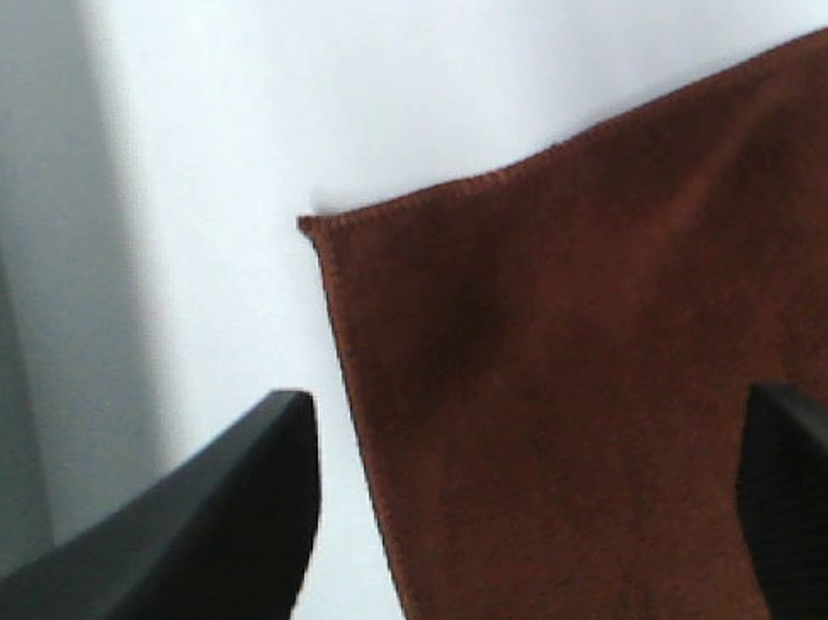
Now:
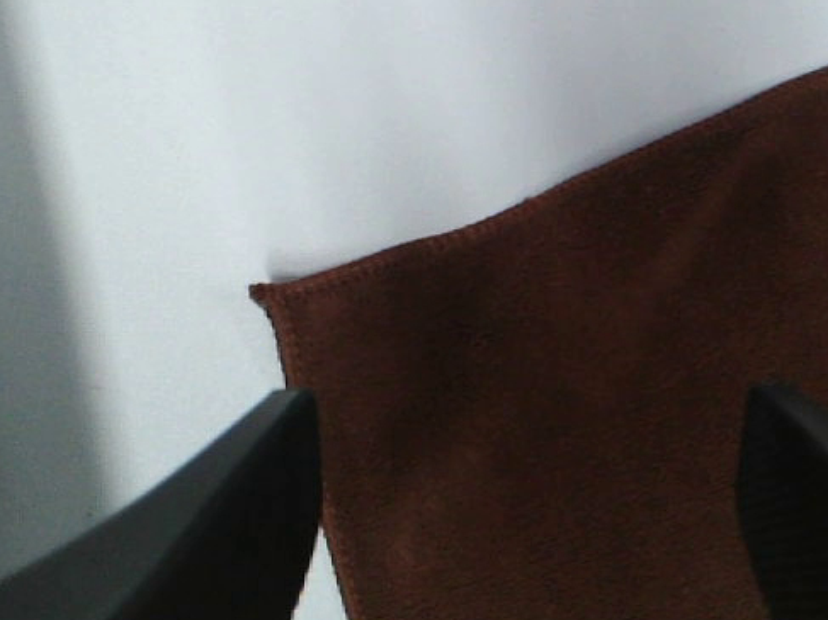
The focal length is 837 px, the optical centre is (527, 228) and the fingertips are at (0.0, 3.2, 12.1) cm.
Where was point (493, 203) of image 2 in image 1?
[521, 148]
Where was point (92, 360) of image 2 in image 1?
[150, 287]
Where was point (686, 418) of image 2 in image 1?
[697, 352]
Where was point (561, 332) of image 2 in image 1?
[584, 268]
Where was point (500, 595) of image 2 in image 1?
[521, 512]
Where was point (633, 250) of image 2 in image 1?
[651, 192]
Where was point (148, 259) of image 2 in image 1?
[203, 190]
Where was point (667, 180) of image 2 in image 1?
[685, 127]
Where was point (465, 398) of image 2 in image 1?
[492, 327]
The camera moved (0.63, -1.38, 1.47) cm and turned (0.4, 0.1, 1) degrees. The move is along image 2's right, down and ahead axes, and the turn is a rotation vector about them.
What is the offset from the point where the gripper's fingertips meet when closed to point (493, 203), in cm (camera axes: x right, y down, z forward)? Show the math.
Match in image 1: (521, 148)
Lens distortion: small
Corrected for the turn = (521, 148) rotated by (-0.4, -0.1, -1) degrees = (518, 154)
Shift in y = 154 - 203 = -49 px
Pixels from centre = 154 - 228 = -74 px
Depth = (focal length * move down - pixels from centre * move ahead) / shift = (837 * (-1.38) - (-74) * 1.47) / (-49) = (-1155.06 - (-108.78)) / (-49) = -1046.28 / (-49) = 21.4 cm
Right of the camera = (x - centre x) * depth / focal length = (493 - 527) * 21.4 / 837 = -0.9 cm
Down from the camera = (y - centre y) * depth / focal length = (203 - 228) * 21.4 / 837 = -0.6 cm
Offset = (right, down, depth) - fingertips = (-0.9, -0.6, 21.4) - (0.0, 3.2, 12.1) = (-0.9, -3.8, 9.3) cm
Would closing now pinch that exact spot? no
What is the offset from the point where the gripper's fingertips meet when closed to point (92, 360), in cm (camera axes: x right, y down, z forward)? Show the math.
Match in image 1: (150, 287)
Lens distortion: small
Corrected for the turn = (150, 287) rotated by (-0.4, -0.1, -1) degrees = (149, 300)
Shift in y = 300 - 360 = -60 px
Pixels from centre = 300 - 228 = 72 px
Depth = (focal length * move down - pixels from centre * move ahead) / shift = (837 * (-1.38) - 72 * 1.47) / (-60) = (-1155.06 - 105.84) / (-60) = -1260.9 / (-60) = 21.0 cm
Right of the camera = (x - centre x) * depth / focal length = (92 - 527) * 21.0 / 837 = -10.9 cm
Down from the camera = (y - centre y) * depth / focal length = (360 - 228) * 21.0 / 837 = 3.3 cm
Offset = (right, down, depth) - fingertips = (-10.9, 3.3, 21.0) - (0.0, 3.2, 12.1) = (-10.9, 0.1, 8.9) cm
Would closing now pinch that exact spot? no
